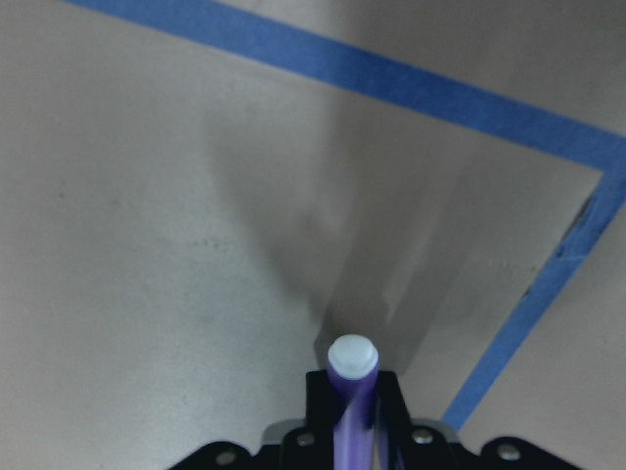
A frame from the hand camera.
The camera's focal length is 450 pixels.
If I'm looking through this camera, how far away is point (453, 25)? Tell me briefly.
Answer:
Seen from the camera, point (453, 25) lies at a depth of 10.6 cm.
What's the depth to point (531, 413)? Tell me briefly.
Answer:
Point (531, 413) is at a depth of 17.4 cm.
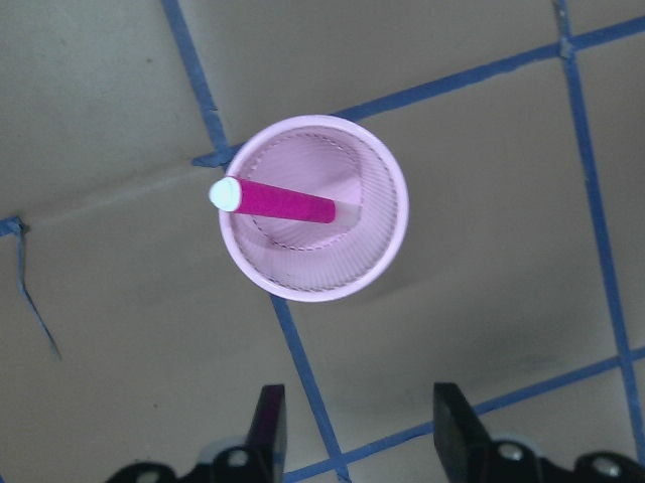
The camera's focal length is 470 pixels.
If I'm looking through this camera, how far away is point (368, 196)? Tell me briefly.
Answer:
Seen from the camera, point (368, 196) lies at a depth of 29.9 cm.
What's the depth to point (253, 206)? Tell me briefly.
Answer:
Point (253, 206) is at a depth of 20.9 cm.
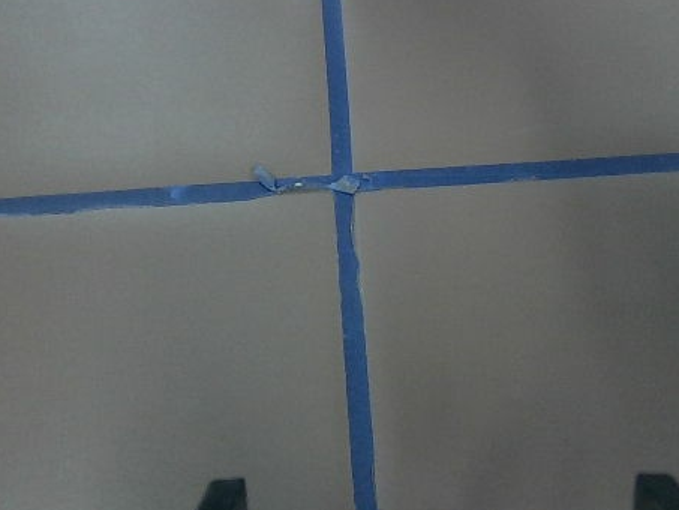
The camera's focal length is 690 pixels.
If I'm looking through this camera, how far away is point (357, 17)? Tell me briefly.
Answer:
Seen from the camera, point (357, 17) lies at a depth of 36.5 cm.
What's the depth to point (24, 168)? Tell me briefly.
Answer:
Point (24, 168) is at a depth of 33.9 cm.
